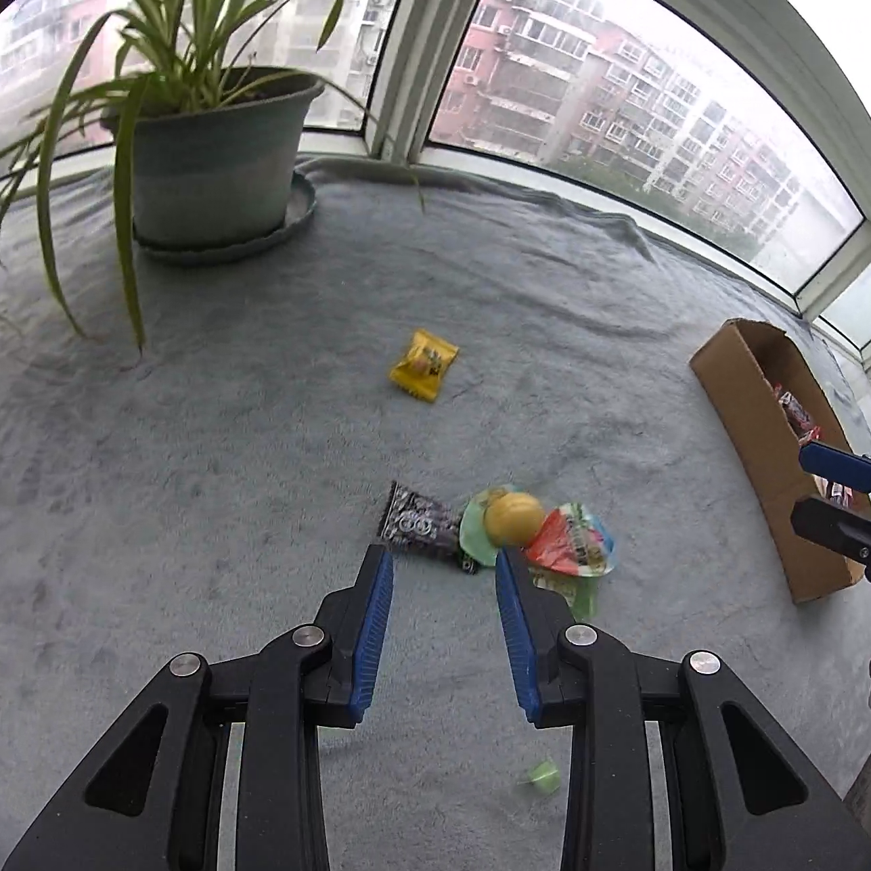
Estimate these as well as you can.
How about the yellow candy packet, does it exceed 0.041m across?
No

Which one is farther, camera-wise: the yellow candy packet or the cardboard box?
The cardboard box

